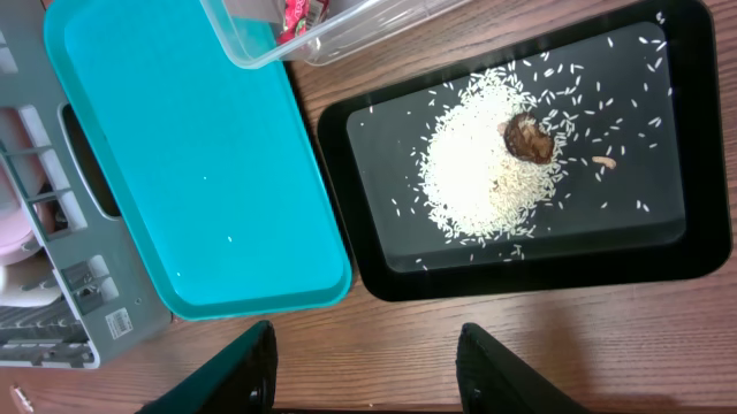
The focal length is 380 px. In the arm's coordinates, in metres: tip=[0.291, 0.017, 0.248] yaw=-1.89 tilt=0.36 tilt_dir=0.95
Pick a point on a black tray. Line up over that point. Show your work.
Black tray: at (691, 230)
Going straight down, the gripper lands at: (465, 158)
Gap right in the picture ≈ 0.168 m
Gap up in the picture ≈ -0.040 m
Picture right, in the arm's axes = (cos(yaw), sin(yaw)) = (cos(-1.89), sin(-1.89)) = (-0.314, -0.949)
Picture up, in the arm's axes = (-sin(yaw), cos(yaw)) = (0.949, -0.314)
Move = gap right * picture right + gap up * picture up = 0.168 * (-0.314, -0.949) + (-0.040) * (0.949, -0.314) = (-0.091, -0.147) m
Target = tip + move = (0.291, 0.017) + (-0.091, -0.147) = (0.200, -0.130) m
Distance to move = sqrt((-0.091)^2 + (-0.147)^2) = 0.173 m
Already lined up (within 0.02 m)? 0.173 >= 0.02, so no
